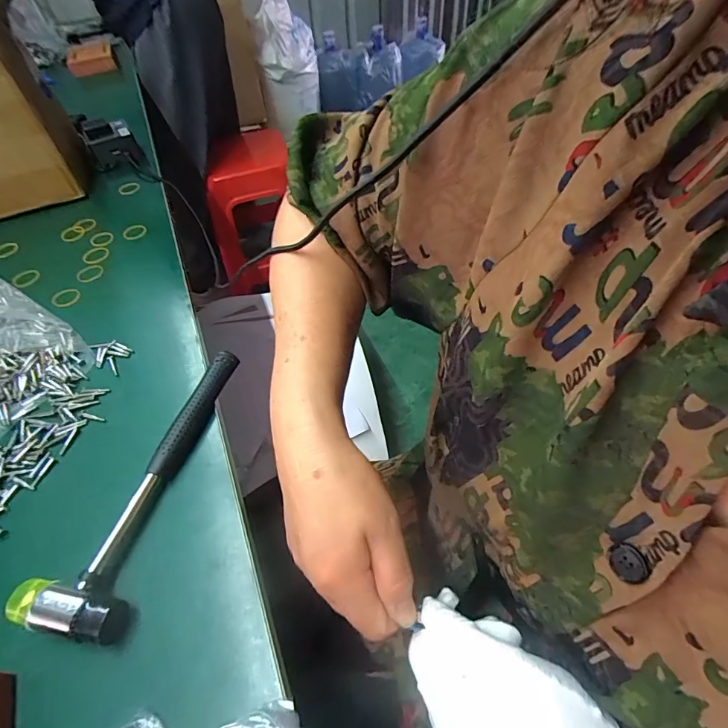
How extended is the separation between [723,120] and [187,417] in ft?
1.244

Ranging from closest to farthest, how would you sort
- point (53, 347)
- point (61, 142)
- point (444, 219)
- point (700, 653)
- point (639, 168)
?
point (639, 168) < point (700, 653) < point (444, 219) < point (53, 347) < point (61, 142)

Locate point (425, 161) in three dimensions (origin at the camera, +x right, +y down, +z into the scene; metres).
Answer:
(0.033, -0.110, 0.228)

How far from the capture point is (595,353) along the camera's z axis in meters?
0.187

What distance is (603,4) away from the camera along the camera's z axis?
0.158m

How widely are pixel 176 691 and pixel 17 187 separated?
708 millimetres

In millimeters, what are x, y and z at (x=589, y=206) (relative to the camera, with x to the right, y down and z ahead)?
(88, -61, 164)

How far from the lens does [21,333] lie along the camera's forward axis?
44.0cm

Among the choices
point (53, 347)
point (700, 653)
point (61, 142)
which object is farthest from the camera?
point (61, 142)

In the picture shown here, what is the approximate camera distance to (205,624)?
28.6cm

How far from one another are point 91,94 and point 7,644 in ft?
4.396

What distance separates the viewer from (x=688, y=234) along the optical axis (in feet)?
0.499

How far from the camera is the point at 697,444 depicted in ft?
0.501

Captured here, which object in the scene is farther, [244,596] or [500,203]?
[244,596]

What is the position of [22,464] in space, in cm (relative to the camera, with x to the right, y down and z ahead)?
(-29.7, 8.7, 36.7)

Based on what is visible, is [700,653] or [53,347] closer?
[700,653]

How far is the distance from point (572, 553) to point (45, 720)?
1.115 ft

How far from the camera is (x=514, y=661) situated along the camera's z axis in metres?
0.226

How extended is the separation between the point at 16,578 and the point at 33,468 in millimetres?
89

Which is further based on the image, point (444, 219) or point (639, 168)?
point (444, 219)

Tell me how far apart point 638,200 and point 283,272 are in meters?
0.229

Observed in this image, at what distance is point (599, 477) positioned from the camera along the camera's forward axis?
0.191 meters

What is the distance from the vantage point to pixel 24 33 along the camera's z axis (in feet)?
4.064
